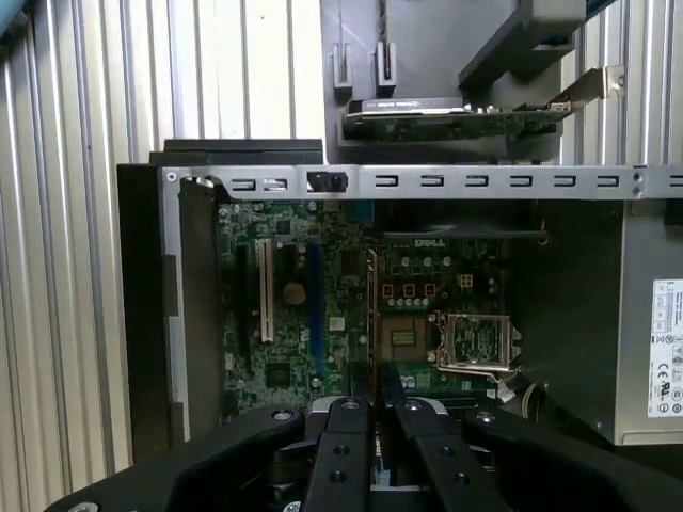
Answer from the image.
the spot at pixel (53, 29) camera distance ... 35.4 cm.
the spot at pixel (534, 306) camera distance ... 32.8 cm.
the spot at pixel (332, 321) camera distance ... 36.9 cm.
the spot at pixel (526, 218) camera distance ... 22.8 cm.
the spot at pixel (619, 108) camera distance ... 37.3 cm.
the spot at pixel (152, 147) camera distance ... 36.5 cm.
